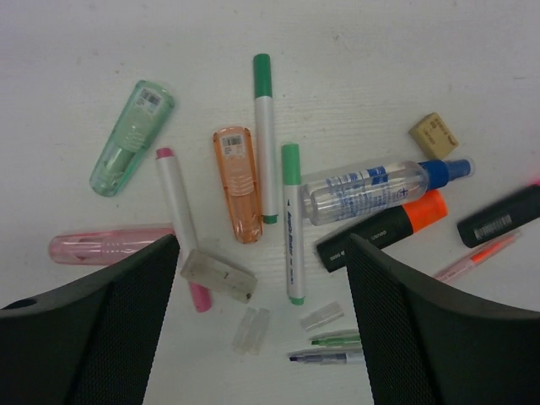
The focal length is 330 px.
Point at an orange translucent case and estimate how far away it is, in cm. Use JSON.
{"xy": [237, 182], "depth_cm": 23.4}
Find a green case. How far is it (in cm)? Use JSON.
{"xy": [131, 139], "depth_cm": 22.2}
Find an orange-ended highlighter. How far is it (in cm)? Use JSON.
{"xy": [384, 229], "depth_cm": 24.9}
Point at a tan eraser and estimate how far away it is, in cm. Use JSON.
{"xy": [434, 133], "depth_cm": 25.1}
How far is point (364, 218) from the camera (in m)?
0.260
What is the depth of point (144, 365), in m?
0.115
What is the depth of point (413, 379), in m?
0.081
